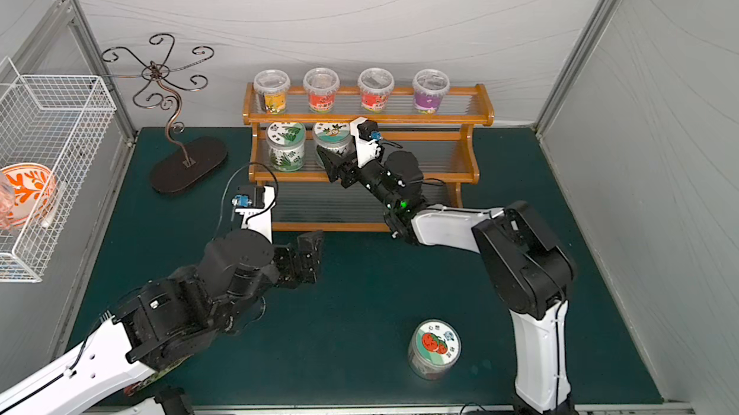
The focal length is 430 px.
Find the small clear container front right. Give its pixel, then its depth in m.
(430, 84), 0.842 m
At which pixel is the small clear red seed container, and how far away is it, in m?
(321, 84), 0.837 m
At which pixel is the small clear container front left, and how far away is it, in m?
(376, 84), 0.839 m
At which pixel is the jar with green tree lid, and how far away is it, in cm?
(286, 139), 89.5 cm
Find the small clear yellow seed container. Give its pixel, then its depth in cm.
(272, 85), 82.8 cm
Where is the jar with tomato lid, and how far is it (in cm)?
(434, 347), 77.0 cm
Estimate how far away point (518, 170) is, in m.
1.177
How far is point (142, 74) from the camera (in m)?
0.906
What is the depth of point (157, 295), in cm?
46.8
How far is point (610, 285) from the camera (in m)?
0.993
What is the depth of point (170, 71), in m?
0.910
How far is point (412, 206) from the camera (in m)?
0.798
